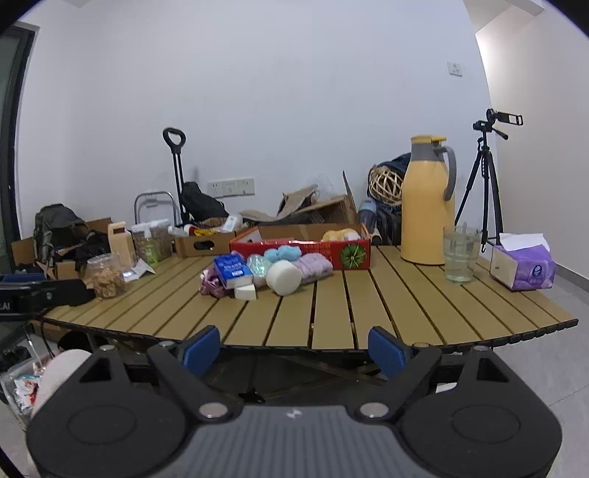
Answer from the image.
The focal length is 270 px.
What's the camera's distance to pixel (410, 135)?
about 120.5 cm

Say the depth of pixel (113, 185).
about 139.7 cm

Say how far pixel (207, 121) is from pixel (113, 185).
about 73.3 cm

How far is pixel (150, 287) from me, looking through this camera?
about 58.0 cm

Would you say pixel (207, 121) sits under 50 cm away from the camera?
no

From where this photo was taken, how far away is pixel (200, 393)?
about 6.0 cm

